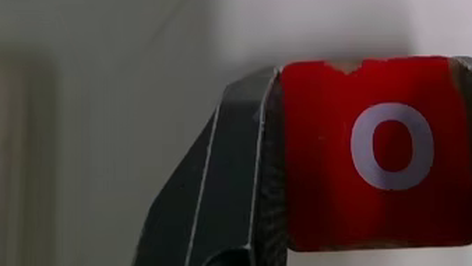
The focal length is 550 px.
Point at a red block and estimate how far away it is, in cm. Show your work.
Location: (376, 128)
Edge pixels: (374, 60), (383, 246)
Apparent size = √((383 − 374)² + (246 − 60)²) = 186 px
Actual size ≈ 3.0 cm
Depth = focal length × actual size / apparent size = 550 × 3.0 / 186 = 8.9 cm
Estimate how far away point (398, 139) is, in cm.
9.1
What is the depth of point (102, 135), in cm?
11.1
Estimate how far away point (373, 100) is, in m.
0.092
